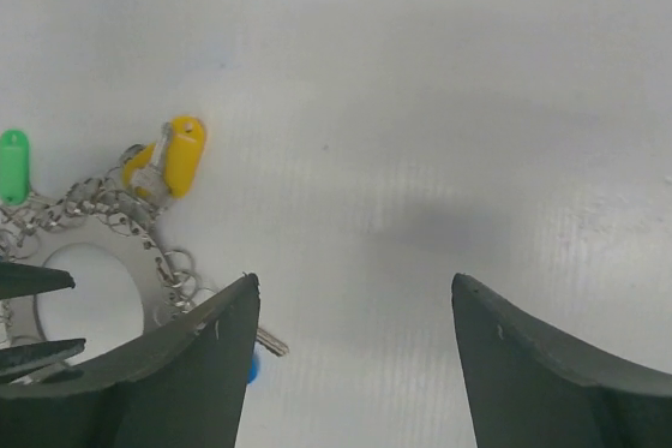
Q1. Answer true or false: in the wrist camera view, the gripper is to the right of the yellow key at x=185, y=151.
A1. True

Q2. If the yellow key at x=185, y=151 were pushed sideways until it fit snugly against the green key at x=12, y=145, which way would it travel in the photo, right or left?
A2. Left

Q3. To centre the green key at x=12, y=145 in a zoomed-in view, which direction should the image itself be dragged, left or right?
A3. Right

